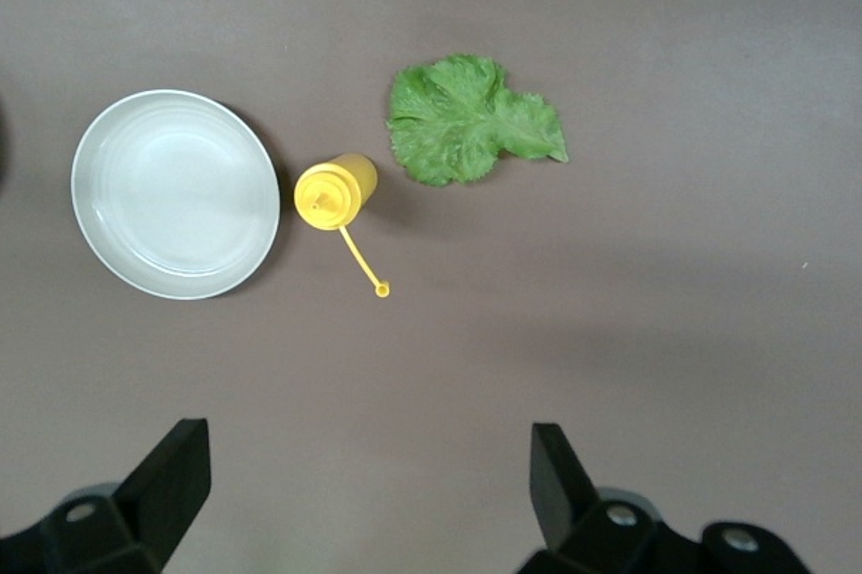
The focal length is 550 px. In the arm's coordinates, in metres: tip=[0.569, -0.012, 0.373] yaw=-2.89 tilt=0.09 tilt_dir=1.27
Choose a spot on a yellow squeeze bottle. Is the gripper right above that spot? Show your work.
Yellow squeeze bottle: pixel (333, 189)
Where the gripper would land: (414, 222)
Gap right in the image ≈ -0.050 m
Gap up in the image ≈ 0.049 m
Image right, in the arm's axes = (cos(yaw), sin(yaw)) = (cos(-2.89), sin(-2.89)) = (-0.969, -0.249)
Image up, in the arm's axes = (-sin(yaw), cos(yaw)) = (0.249, -0.969)
Move = gap right × image right + gap up × image up = -0.050 × (-0.969, -0.249) + 0.049 × (0.249, -0.969) = (0.061, -0.035) m
Target = tip + move = (0.569, -0.012) + (0.061, -0.035) = (0.630, -0.047) m
Length of the move = √(0.061² + (-0.035)²) = 0.070 m
Lined up (within 0.02 m)? 0.070 ≥ 0.02, so no
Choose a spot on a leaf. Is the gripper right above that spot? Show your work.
Leaf: pixel (456, 115)
Where the gripper would land: (414, 222)
Gap right in the image ≈ 0.039 m
Gap up in the image ≈ 0.101 m
Image right, in the arm's axes = (cos(yaw), sin(yaw)) = (cos(-2.89), sin(-2.89)) = (-0.969, -0.249)
Image up, in the arm's axes = (-sin(yaw), cos(yaw)) = (0.249, -0.969)
Move = gap right × image right + gap up × image up = 0.039 × (-0.969, -0.249) + 0.101 × (0.249, -0.969) = (-0.013, -0.108) m
Target = tip + move = (0.569, -0.012) + (-0.013, -0.108) = (0.556, -0.120) m
Length of the move = √((-0.013)² + (-0.108)²) = 0.109 m
Lined up (within 0.02 m)? 0.109 ≥ 0.02, so no
